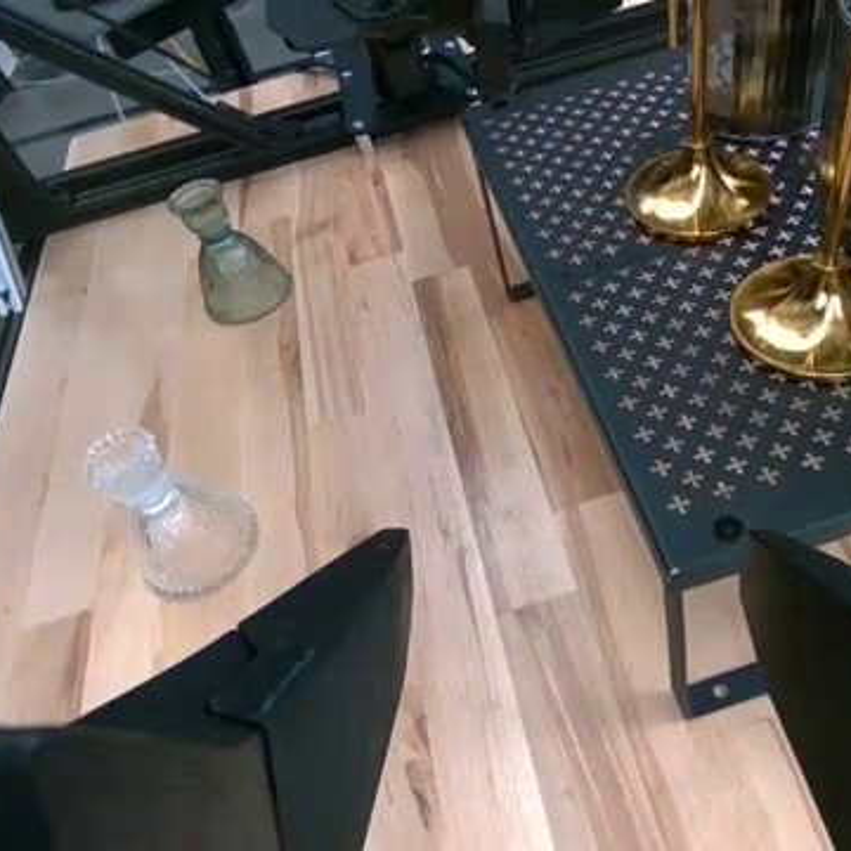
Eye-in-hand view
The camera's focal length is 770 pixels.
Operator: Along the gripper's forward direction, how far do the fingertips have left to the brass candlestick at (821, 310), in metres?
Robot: About 0.182 metres.
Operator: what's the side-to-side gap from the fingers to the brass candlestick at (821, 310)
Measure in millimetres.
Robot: Estimate: 100 millimetres to the right.
